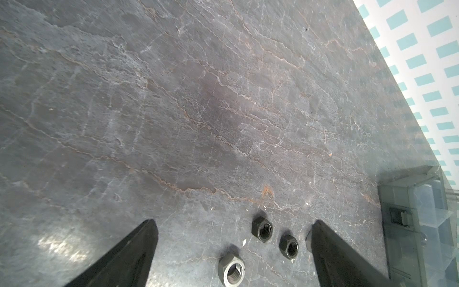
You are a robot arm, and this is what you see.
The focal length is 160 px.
Q: On which side of the gripper does the black nut at x=262, y=226 appear in the picture, right or left?
A: right
Q: Is it true that advancing the gripper 100 mm would make its fingertips overshoot the black nut at x=262, y=226?
A: yes
Q: Would the silver nut at x=232, y=266 be close enough for the gripper if its fingertips can move just 200 mm?
A: yes
